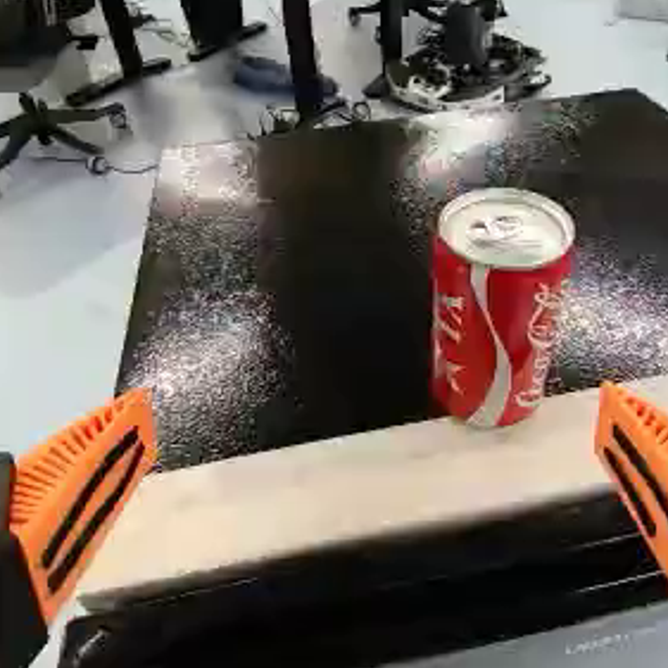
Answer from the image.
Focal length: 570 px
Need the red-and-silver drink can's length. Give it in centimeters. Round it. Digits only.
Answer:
11
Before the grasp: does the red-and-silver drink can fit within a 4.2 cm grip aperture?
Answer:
No.
